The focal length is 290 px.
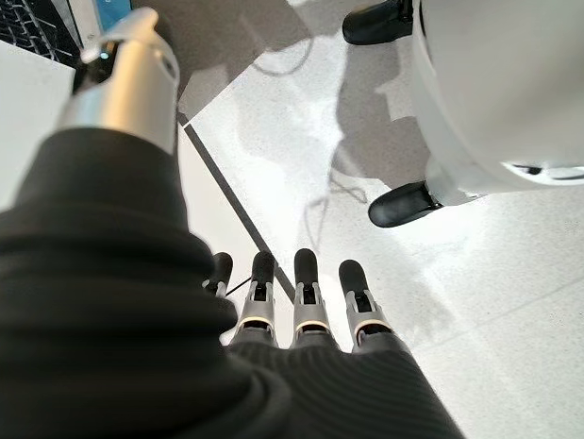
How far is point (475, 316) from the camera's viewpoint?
0.597 metres

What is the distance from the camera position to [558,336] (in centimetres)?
57.2

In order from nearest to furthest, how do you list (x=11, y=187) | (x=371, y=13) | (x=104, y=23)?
(x=11, y=187) → (x=104, y=23) → (x=371, y=13)

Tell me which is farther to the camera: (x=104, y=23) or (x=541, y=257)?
(x=541, y=257)

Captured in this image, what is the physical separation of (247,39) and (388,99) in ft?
1.125

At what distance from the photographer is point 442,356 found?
61.0cm

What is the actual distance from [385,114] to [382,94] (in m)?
0.040

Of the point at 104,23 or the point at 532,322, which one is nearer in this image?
the point at 104,23

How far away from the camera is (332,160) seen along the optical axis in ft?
2.071

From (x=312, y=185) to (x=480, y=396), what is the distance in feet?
1.631

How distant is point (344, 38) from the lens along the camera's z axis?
23.74 inches

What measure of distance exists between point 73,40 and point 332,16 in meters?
0.487

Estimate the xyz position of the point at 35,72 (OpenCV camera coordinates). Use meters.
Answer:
(-0.319, -0.184, 0.352)

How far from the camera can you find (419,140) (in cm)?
59.9

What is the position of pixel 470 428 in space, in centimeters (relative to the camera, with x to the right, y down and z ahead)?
(32.4, 38.0, 60.6)

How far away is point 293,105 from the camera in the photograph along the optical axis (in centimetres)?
64.3

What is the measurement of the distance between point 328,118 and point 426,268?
35.8 centimetres

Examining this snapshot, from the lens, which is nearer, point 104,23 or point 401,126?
point 104,23

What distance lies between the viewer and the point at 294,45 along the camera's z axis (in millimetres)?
639

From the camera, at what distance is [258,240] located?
2.164ft

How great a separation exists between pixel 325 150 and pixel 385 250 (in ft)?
0.784

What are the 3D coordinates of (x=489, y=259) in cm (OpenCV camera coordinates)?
(35.7, 7.0, 58.4)

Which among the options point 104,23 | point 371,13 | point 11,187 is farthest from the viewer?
point 371,13
